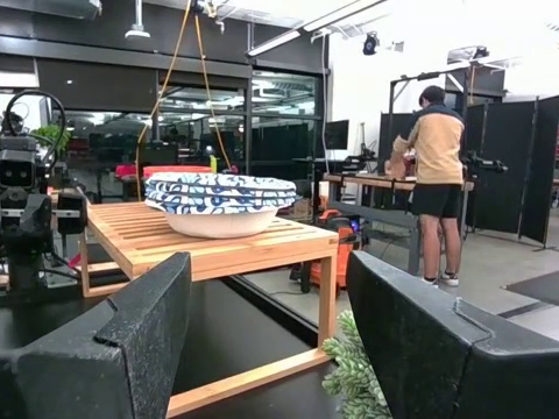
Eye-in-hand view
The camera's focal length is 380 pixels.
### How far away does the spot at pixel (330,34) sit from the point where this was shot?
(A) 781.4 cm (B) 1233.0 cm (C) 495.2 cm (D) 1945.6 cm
C

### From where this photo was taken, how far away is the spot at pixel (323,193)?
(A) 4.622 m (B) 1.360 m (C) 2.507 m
A

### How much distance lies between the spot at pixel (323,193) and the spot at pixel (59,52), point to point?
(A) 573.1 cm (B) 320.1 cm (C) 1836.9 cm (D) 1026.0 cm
B

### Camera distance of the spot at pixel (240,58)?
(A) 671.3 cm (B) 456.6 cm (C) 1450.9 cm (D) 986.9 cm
B

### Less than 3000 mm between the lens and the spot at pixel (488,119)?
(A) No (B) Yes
A

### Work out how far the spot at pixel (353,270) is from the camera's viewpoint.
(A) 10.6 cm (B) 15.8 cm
A

